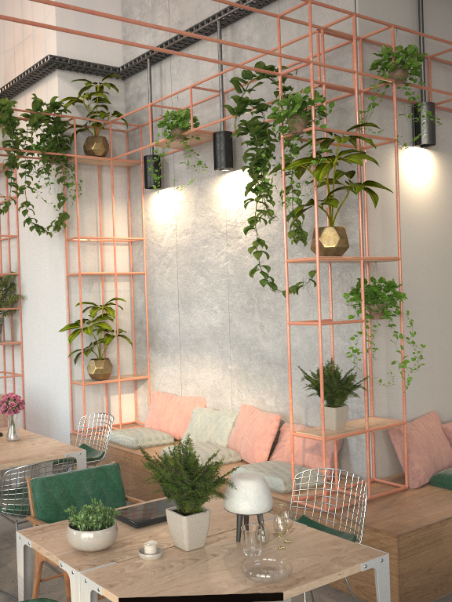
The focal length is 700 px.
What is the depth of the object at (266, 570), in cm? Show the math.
Endpoints: (241, 568), (292, 568)
Real size ≈ 21.6 cm
Size in the image = 292 − 241 = 51 px
Distance from the camera = focal length × real size / size in the image = 700 × 21.6 / 51 = 296.5 cm
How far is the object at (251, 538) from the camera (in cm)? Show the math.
Endpoints: (252, 523), (252, 556)
Real size ≈ 15.1 cm
Size in the image = 556 − 523 = 33 px
Distance from the camera = focal length × real size / size in the image = 700 × 15.1 / 33 = 320.3 cm
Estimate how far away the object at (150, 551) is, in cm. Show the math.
Endpoints: (138, 551), (162, 551)
Real size ≈ 11.1 cm
Size in the image = 162 − 138 = 24 px
Distance from the camera = focal length × real size / size in the image = 700 × 11.1 / 24 = 323.8 cm
